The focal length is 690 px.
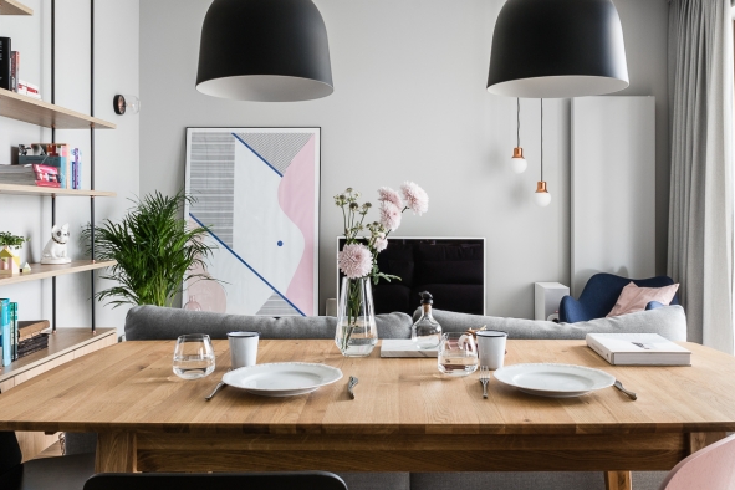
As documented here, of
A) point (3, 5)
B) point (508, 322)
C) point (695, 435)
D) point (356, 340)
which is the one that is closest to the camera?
point (695, 435)

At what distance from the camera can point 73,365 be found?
181cm

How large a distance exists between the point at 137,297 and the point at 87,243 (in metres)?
0.43

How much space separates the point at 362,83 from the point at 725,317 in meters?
2.81

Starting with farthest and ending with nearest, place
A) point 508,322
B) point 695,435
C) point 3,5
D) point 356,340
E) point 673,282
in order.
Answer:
point 673,282, point 3,5, point 508,322, point 356,340, point 695,435

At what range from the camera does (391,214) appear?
1.70 metres

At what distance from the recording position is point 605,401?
1403 millimetres

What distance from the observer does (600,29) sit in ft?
5.04

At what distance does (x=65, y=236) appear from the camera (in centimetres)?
355

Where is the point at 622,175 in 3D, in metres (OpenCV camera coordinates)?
(1.79, -0.49, 4.73)

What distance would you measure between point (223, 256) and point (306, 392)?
11.7 feet

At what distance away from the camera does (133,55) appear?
16.1ft

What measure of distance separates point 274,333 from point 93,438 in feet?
2.11

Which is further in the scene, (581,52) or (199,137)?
(199,137)

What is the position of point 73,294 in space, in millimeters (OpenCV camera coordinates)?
(-1675, 274, 4079)

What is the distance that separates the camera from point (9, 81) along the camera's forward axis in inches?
115

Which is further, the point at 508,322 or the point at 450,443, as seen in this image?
the point at 508,322

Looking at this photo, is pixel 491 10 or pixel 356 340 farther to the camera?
pixel 491 10

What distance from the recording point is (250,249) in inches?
193

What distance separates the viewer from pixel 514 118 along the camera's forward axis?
4815mm

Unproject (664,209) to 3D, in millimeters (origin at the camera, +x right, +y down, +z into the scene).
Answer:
(2117, -253, 4785)

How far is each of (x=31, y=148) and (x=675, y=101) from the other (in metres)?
3.92

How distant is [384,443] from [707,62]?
3767mm
